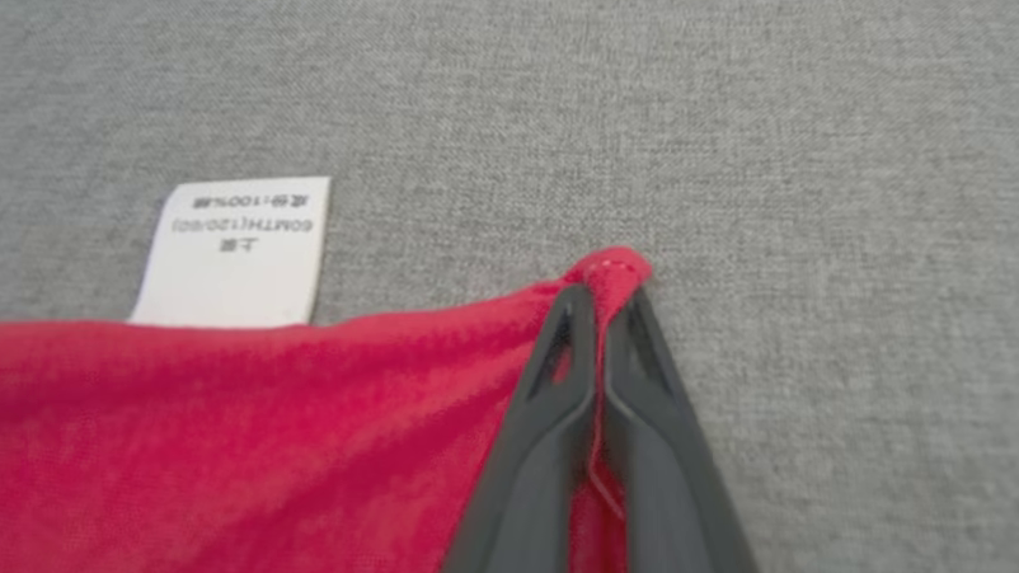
Operator: width of the white care label at (231, 272)?
Robot: 2.9 cm
Operator: Tell me how far into the scene the white care label at (231, 272) sits, measured from the camera.
Robot: 10.0 cm
Operator: I want to know how far the garment at (74, 484) is from the camera.
Robot: 8.2 cm
